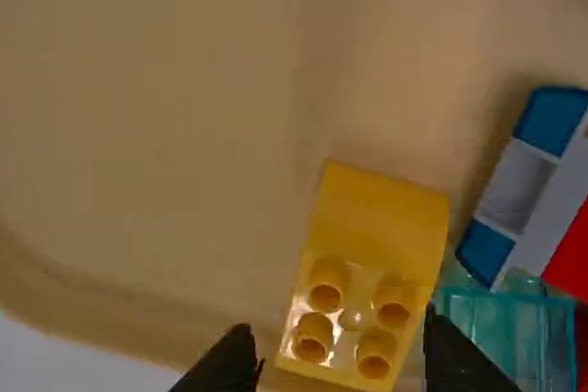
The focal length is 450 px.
To line up with the teal block at pixel 513,344, the gripper must shift right.
In the wrist view, the vertical jog that puts the tool tip in line with the yellow block at pixel 366,275 is 0.005 m up.
The forward distance from the fingertips along the approach axis to the teal block at pixel 513,344 is 0.014 m.
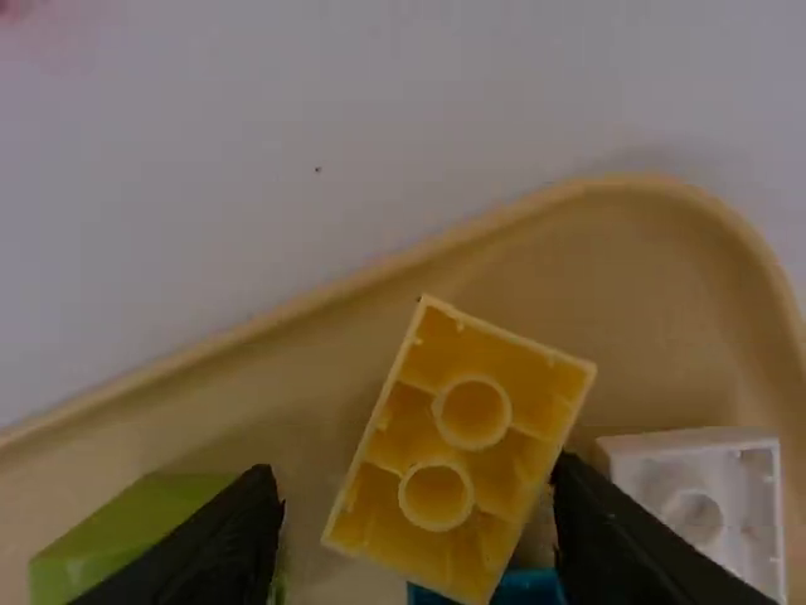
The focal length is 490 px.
To line up with the tray at pixel 630,189, the gripper must shift right.
In the wrist view, the vertical jog that puts the tool tip in line with the yellow brick at pixel 461,446 is 0.019 m up.
The forward distance from the fingertips along the approach axis to the tray at pixel 630,189 is 0.031 m.
